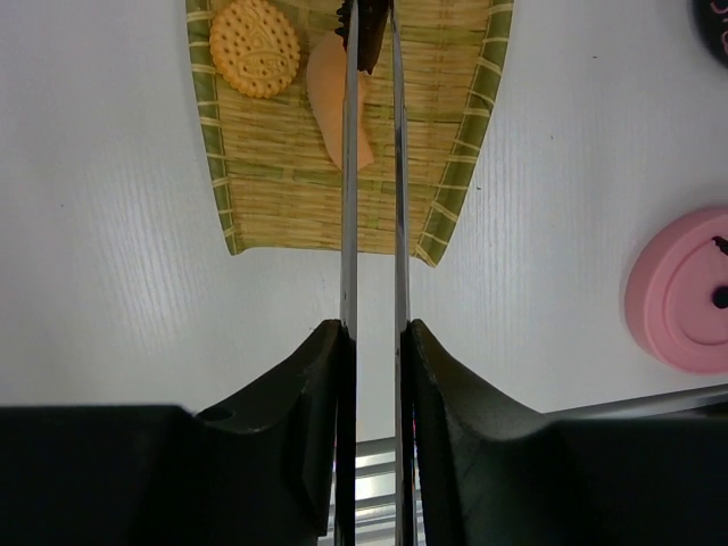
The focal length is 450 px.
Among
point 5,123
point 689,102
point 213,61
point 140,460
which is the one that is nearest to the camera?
point 140,460

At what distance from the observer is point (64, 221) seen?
273 mm

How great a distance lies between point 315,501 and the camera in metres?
0.085

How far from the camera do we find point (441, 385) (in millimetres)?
91

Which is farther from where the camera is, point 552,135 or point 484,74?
point 552,135

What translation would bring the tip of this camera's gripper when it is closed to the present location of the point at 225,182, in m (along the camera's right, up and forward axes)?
(-0.081, 0.070, 0.097)

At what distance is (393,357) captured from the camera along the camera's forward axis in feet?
1.045

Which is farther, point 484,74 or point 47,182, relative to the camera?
point 47,182

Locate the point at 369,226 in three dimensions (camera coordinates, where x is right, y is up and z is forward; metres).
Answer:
(0.000, 0.028, 0.267)

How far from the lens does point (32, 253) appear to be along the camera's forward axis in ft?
0.907

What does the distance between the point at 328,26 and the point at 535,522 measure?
0.271 meters

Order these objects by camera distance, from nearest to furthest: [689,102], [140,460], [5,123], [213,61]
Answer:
1. [140,460]
2. [213,61]
3. [5,123]
4. [689,102]

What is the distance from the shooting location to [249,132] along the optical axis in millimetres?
247

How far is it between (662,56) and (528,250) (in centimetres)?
14.8

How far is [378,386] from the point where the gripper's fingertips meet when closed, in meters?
0.185

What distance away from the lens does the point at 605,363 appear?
337 mm

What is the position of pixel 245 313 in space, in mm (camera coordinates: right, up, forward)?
(-84, -27, 300)

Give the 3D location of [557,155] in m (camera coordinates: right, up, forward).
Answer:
(0.124, 0.078, 0.291)

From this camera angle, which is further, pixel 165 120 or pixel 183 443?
pixel 165 120

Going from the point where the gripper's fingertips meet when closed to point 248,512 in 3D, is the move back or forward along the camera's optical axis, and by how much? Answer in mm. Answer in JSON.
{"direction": "back", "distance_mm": 96}

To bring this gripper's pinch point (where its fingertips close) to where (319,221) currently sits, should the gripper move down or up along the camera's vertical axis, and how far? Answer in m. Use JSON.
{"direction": "up", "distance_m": 0.050}

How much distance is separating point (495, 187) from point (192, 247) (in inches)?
7.91

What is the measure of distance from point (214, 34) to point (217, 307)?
0.163 metres

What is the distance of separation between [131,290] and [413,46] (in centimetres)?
23.3

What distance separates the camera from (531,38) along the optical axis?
0.888ft

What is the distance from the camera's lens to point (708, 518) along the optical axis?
2.9cm

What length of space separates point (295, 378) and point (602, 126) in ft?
0.928
